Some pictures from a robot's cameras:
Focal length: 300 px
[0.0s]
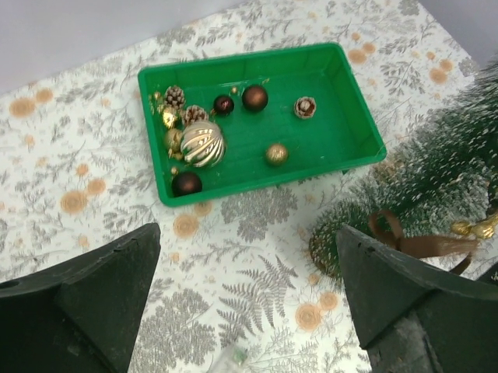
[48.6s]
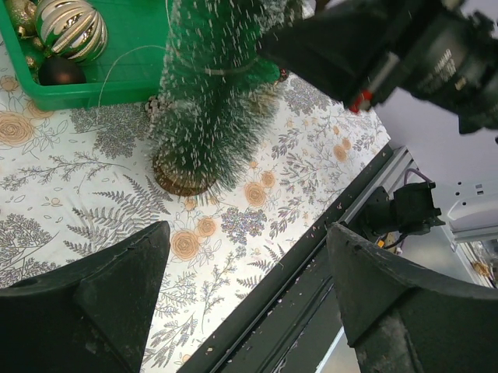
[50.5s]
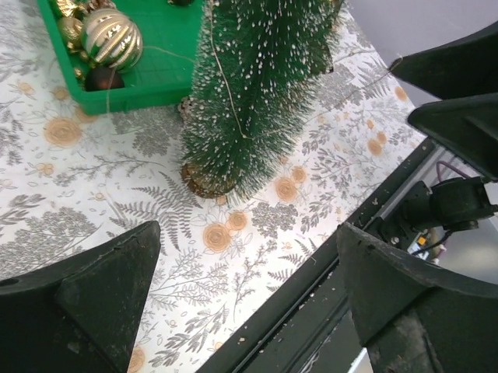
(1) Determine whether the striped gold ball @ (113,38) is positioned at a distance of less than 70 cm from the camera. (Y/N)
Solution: Y
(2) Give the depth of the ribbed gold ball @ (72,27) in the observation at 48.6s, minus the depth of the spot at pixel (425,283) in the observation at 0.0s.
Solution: 26 cm
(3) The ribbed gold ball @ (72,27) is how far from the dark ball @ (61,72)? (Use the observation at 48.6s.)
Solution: approx. 5 cm
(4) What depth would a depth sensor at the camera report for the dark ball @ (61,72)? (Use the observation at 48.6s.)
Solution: approx. 34 cm
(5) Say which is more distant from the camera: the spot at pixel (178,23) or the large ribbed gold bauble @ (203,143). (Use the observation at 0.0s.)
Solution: the spot at pixel (178,23)
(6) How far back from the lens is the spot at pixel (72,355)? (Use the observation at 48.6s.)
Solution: approx. 7 cm
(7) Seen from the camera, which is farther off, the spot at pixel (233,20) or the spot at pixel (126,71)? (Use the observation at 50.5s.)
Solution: the spot at pixel (126,71)
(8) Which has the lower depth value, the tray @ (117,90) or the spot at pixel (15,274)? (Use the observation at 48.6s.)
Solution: the spot at pixel (15,274)
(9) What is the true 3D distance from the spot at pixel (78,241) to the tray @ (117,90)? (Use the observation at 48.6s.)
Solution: approx. 18 cm
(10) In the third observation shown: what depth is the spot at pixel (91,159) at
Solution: approx. 38 cm
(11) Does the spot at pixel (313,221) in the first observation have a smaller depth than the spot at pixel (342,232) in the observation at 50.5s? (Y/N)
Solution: N
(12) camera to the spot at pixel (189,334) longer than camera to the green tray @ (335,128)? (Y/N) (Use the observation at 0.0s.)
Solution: N
